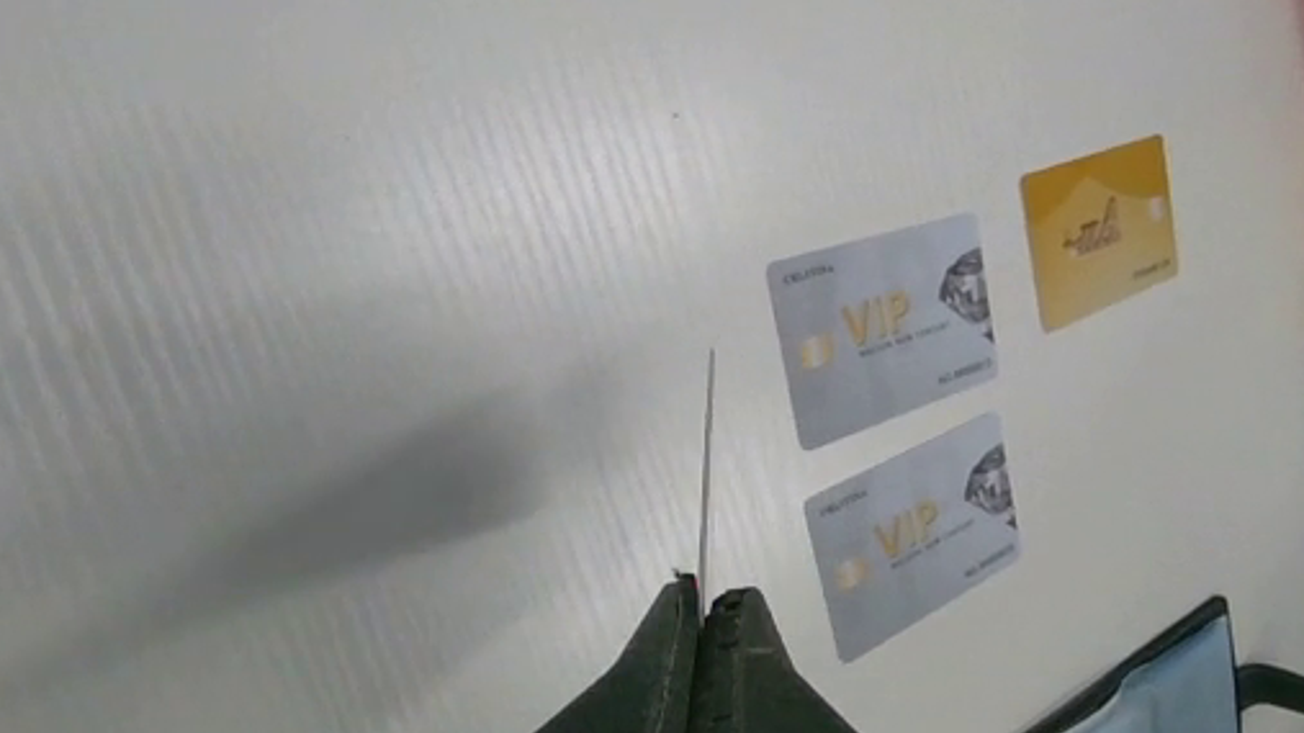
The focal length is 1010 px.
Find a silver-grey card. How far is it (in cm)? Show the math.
Pixel: (883, 317)
Edges: (865, 239), (908, 409)
Apparent span = √((908 − 865)² + (409 − 239)²) = 175 px
Real span ≈ 5.3 cm
Distance = focal length × real span ÷ apparent span = 1010 × 5.3 ÷ 175 = 30.6 cm
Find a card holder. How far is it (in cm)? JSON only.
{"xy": [1153, 726], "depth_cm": 39.2}
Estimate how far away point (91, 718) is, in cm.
18.8
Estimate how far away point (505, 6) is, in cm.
22.2
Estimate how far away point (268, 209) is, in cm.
19.8
